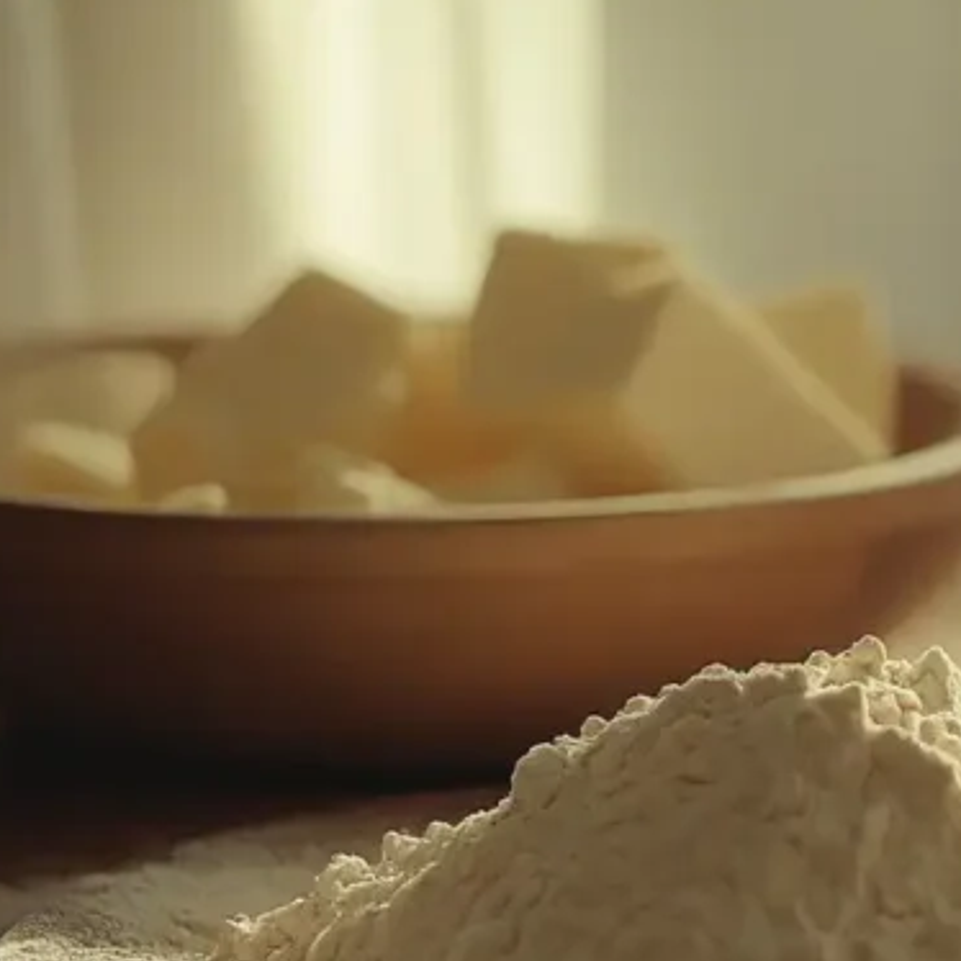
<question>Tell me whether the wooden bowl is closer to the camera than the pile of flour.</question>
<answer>No.</answer>
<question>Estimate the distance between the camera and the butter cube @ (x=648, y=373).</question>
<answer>~36.6 inches.</answer>
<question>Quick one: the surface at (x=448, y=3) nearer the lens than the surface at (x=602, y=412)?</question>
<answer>No.</answer>
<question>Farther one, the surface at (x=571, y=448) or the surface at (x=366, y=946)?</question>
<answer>The surface at (x=571, y=448).</answer>
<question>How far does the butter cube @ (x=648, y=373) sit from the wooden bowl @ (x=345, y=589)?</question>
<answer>~3.4 inches.</answer>
